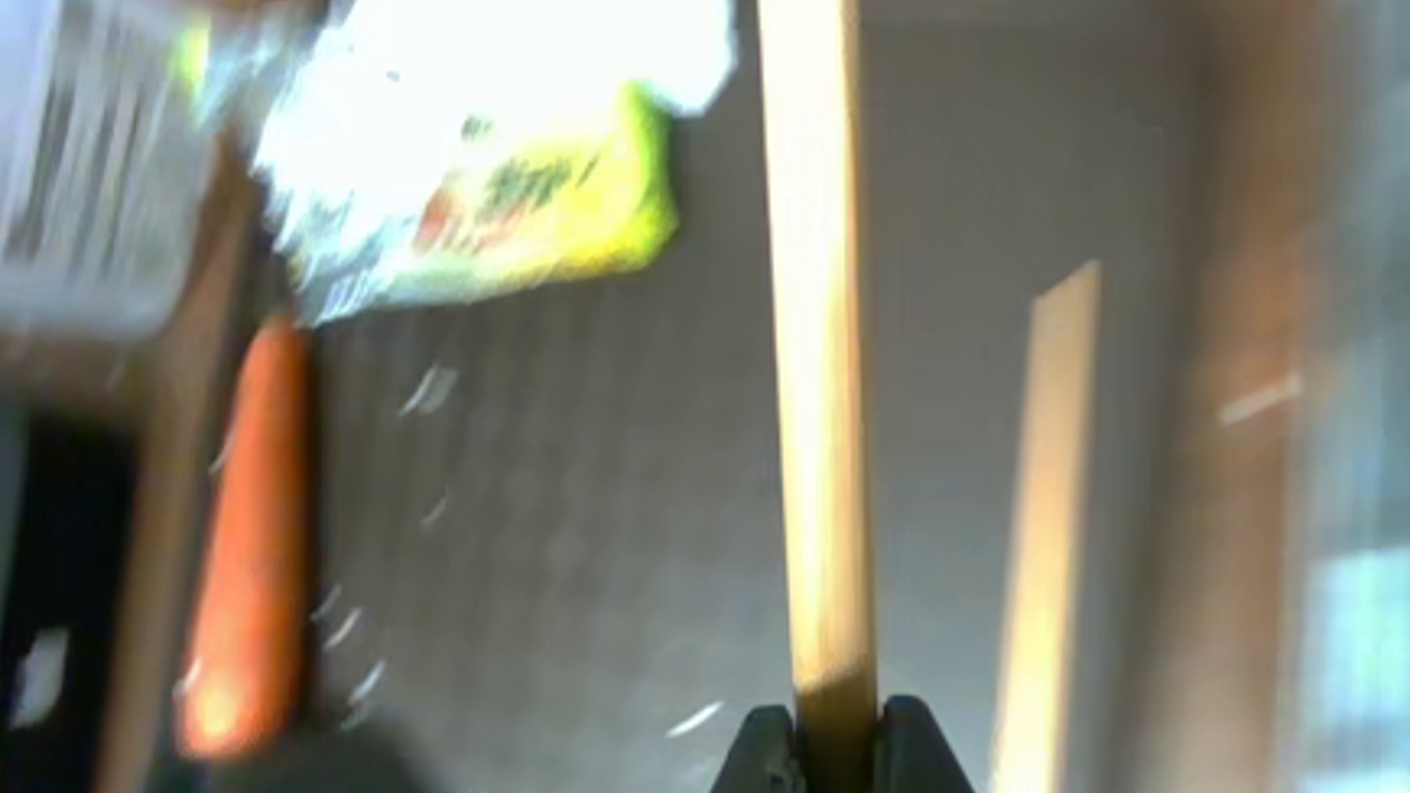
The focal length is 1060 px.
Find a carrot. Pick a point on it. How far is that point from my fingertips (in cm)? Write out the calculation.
Where the fingertips would meet: pixel (848, 788), depth ~ 9.5 cm
Carrot: pixel (245, 664), depth ~ 31.2 cm
Ahead = object depth - fingertip depth = 31.2 - 9.5 = 21.7 cm
Right of the fingertips ~ -18.0 cm
Down from the fingertips ~ 4.4 cm
Total distance = sqrt(ahead**2 + right**2 + down**2) = sqrt(21.7**2 + (-18.0)**2 + 4.4**2) = 28.5 cm
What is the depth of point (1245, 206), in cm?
26.9
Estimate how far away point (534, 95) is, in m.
0.32
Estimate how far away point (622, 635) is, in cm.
30.3
